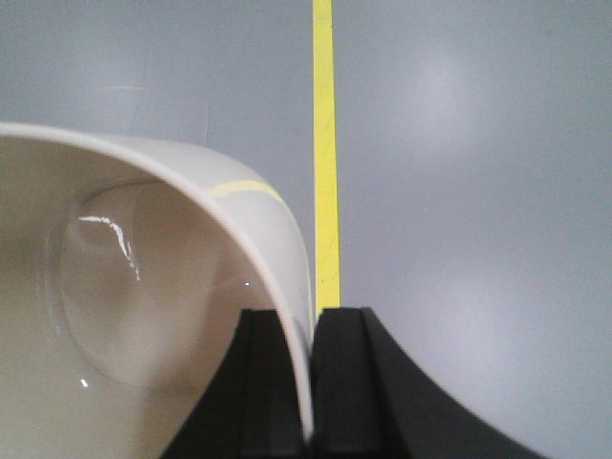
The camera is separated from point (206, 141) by 132.1 centimetres.
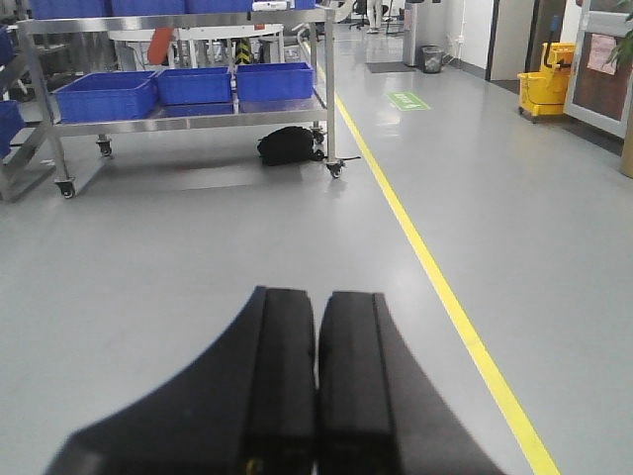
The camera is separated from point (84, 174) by 280.4 centimetres.
